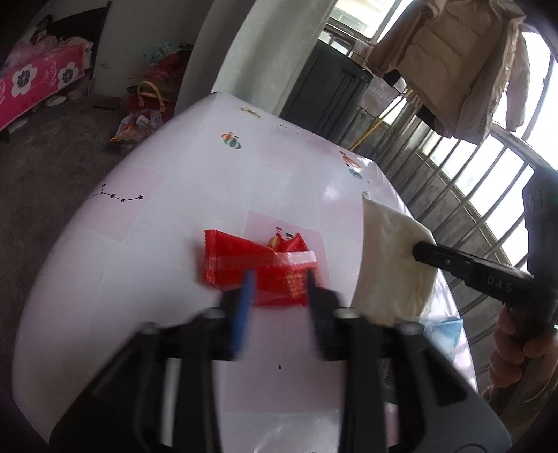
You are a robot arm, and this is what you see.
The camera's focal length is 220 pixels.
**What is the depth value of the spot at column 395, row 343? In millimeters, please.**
Maybe 66 millimeters.

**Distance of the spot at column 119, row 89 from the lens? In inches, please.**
The spot at column 119, row 89 sits about 45.6 inches away.

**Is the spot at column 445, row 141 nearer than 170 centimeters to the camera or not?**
yep

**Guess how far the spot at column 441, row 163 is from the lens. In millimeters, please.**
Somewhere near 991 millimeters.

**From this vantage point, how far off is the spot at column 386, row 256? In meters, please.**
Approximately 0.173 meters.

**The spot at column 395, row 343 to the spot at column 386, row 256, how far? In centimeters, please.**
The distance is about 12.0 centimeters.

